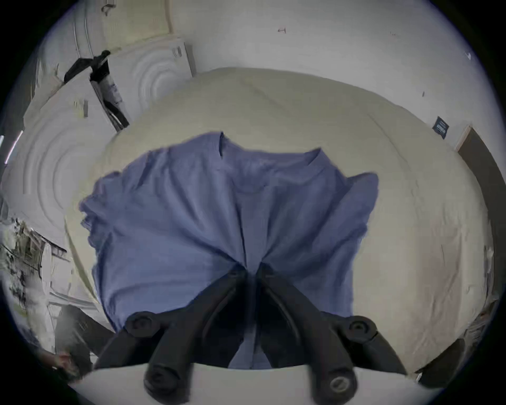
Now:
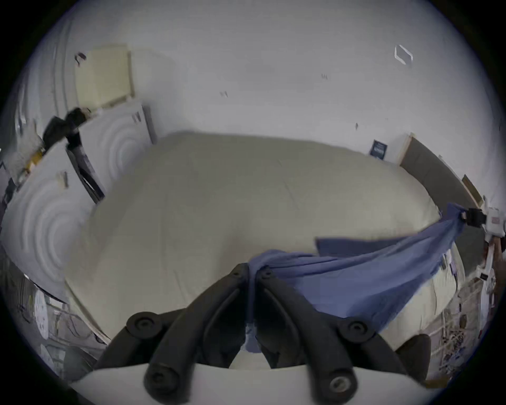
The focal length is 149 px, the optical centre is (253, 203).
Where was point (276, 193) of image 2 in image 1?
[364, 124]
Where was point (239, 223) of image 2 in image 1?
[329, 141]
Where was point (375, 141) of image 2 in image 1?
[438, 118]
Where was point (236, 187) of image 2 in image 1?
[313, 106]
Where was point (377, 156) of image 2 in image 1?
[439, 134]
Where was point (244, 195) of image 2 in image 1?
[327, 115]
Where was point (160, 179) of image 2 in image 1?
[206, 96]
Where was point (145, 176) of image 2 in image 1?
[185, 97]
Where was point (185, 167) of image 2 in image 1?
[240, 87]
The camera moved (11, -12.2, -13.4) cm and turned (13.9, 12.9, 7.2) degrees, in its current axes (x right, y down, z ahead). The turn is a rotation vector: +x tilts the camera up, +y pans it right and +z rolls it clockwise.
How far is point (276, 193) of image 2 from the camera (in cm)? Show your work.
Same point in image 1: (364, 124)
Lens distortion: too large to triangulate
Estimated depth ≈ 51.3 cm
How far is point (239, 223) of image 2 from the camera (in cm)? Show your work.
Same point in image 1: (329, 141)
Lens distortion: too large to triangulate
Estimated depth ≈ 42.0 cm
